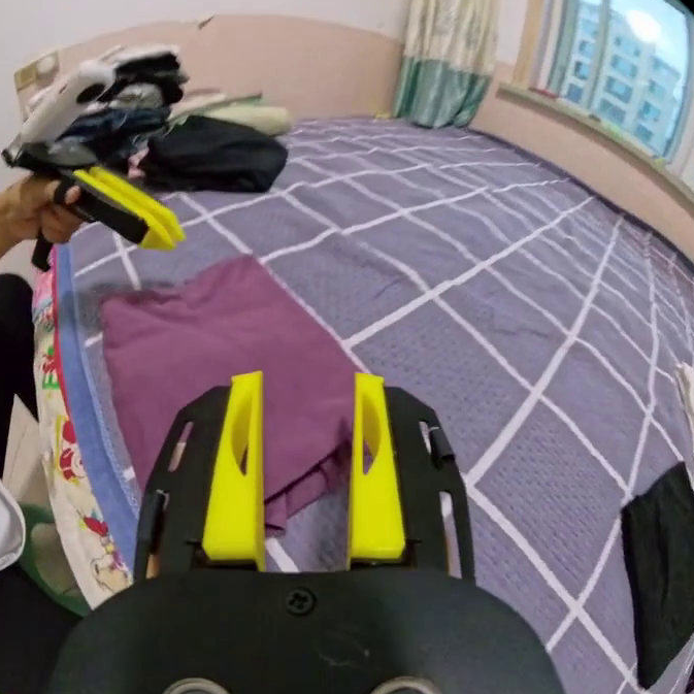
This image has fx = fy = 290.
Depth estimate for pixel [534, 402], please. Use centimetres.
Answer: I'd estimate 29.7 cm.
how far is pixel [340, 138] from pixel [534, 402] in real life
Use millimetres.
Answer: The distance is about 1046 mm.
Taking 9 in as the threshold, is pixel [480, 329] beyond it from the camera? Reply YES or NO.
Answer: YES
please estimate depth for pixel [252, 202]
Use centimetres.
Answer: Pixel [252, 202] sits about 49.4 cm away.
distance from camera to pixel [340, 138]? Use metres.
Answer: Maybe 0.911 m.
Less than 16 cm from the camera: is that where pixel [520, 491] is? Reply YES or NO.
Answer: NO
